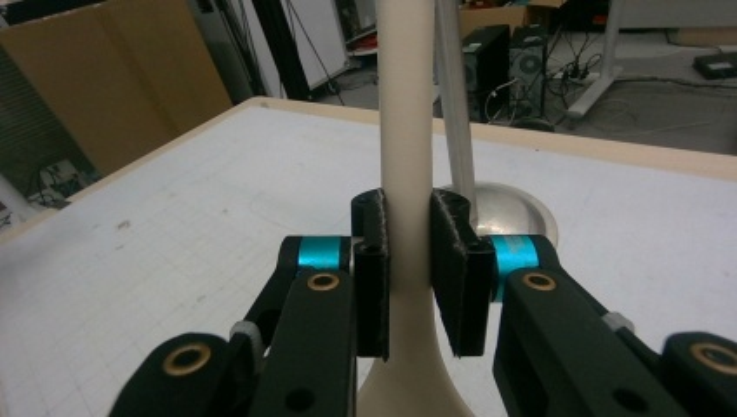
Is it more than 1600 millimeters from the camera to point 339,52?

yes

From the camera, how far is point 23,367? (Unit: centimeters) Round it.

Looks like 34 centimeters.

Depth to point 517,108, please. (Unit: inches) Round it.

67 inches or so.

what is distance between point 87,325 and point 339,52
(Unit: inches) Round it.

Approximately 100 inches.

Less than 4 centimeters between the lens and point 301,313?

no

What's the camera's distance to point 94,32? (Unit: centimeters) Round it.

166 centimeters.

